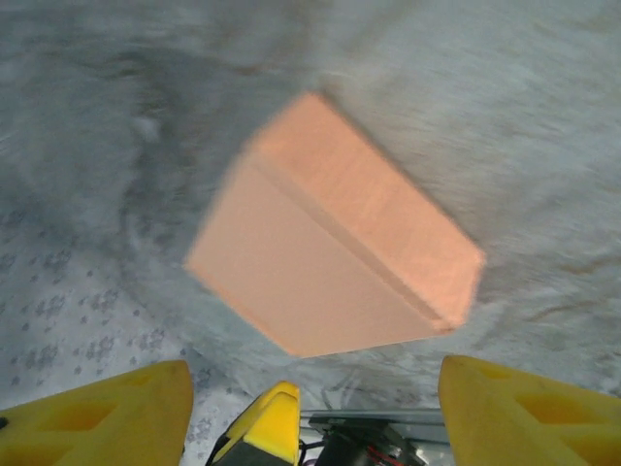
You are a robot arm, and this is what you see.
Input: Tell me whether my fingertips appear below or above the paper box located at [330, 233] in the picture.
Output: Below.
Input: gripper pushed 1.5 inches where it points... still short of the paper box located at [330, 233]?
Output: Yes.
